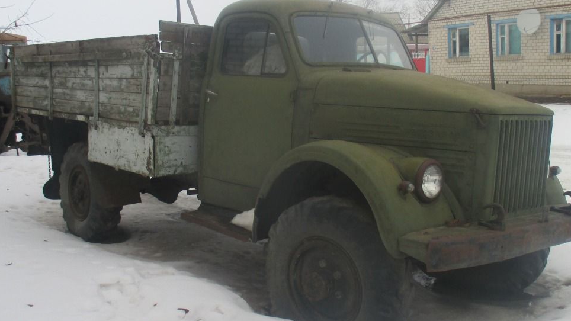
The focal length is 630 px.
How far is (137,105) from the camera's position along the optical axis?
5.15m

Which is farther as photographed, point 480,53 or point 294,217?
point 480,53

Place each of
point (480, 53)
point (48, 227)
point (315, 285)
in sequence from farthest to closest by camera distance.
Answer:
point (480, 53)
point (48, 227)
point (315, 285)

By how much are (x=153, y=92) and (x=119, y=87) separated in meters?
0.58

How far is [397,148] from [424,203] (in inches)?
18.0

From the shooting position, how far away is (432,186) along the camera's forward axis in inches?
139

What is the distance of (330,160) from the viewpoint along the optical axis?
3.69 metres

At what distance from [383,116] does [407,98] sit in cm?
19

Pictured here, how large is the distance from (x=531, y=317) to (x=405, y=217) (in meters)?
1.54

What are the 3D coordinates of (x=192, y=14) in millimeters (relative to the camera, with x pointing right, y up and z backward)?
(-3743, 5860, -25371)

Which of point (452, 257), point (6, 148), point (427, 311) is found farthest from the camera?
point (6, 148)

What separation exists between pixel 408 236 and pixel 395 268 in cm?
26

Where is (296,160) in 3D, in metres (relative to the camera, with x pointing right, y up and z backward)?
(0.07, 0.00, -3.93)

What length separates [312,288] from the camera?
3.86 metres

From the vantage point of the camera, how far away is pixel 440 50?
2642 centimetres

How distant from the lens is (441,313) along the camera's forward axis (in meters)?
4.50

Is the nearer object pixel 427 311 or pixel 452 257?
pixel 452 257

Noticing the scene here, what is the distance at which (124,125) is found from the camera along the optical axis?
5354 mm

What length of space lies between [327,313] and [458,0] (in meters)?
23.9

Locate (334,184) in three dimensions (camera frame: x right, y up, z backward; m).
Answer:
(0.33, -0.16, -4.19)

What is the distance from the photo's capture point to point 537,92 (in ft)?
74.5

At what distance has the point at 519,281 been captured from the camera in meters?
4.57

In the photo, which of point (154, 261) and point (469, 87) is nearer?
point (469, 87)
